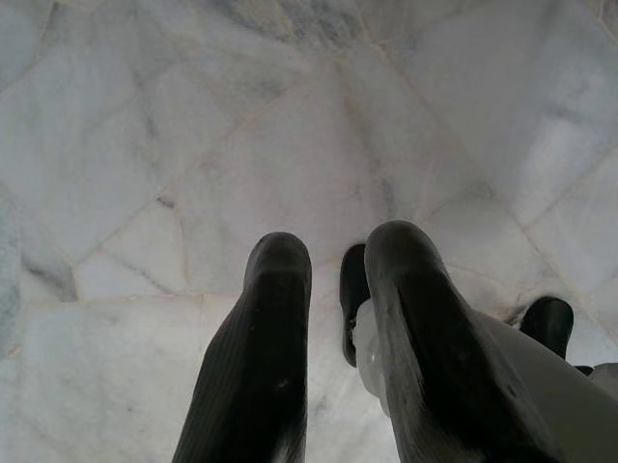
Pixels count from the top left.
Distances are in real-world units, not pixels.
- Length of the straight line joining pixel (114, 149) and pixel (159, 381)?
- approx. 39.9 centimetres
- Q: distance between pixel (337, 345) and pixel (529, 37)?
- approx. 59.1 centimetres
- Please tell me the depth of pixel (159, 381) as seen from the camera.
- approx. 67.5 centimetres
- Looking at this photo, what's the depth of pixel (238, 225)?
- approx. 65.6 centimetres
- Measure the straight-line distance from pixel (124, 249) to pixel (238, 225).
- approx. 19.9 centimetres
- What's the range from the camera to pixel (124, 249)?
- approx. 66.6 centimetres
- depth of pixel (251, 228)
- approx. 65.5 centimetres
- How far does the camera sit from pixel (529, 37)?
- approx. 63.7 centimetres
